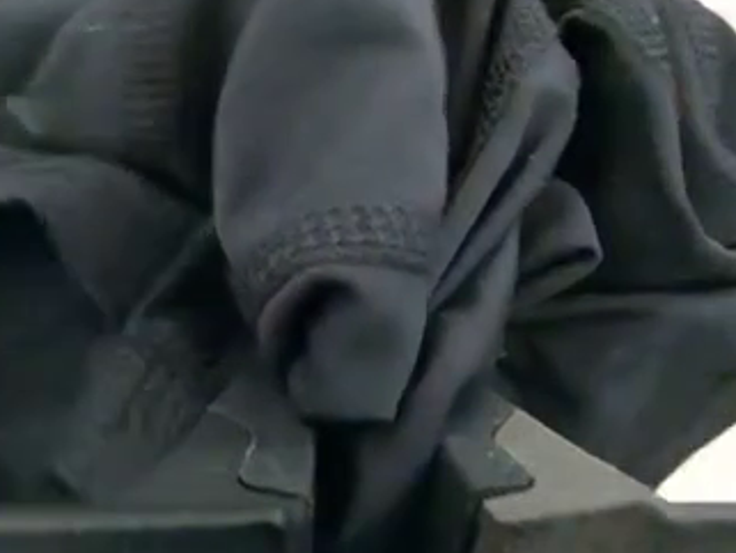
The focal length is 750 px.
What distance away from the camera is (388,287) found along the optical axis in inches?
3.10

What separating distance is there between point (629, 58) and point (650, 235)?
29 millimetres

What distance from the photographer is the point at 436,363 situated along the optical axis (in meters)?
0.085

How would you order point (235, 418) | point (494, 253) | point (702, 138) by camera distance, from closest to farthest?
1. point (235, 418)
2. point (494, 253)
3. point (702, 138)

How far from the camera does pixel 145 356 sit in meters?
0.102

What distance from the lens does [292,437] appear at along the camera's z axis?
0.239ft

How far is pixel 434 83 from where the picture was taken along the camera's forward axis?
0.299ft

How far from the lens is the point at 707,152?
12.4cm

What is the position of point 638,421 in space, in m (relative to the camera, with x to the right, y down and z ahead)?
(0.043, 0.023, 0.129)

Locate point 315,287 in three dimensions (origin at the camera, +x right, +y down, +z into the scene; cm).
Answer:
(-0.6, 0.1, 7.8)

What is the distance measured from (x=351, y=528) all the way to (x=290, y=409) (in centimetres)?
1.4

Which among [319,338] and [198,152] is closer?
[319,338]

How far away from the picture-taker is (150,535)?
3.5cm

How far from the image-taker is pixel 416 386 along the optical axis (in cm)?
8.3

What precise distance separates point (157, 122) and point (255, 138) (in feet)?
0.092

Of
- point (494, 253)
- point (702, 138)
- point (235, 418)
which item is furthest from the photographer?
point (702, 138)

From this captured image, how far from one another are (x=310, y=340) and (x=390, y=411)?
0.011m

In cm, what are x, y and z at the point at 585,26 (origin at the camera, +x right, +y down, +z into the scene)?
(3.0, -3.5, 10.9)

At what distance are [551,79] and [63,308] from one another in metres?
0.079

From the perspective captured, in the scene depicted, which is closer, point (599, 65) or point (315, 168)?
point (315, 168)

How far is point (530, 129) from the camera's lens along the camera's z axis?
0.331 feet

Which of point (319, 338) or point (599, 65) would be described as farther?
point (599, 65)

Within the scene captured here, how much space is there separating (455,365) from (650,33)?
0.203 ft
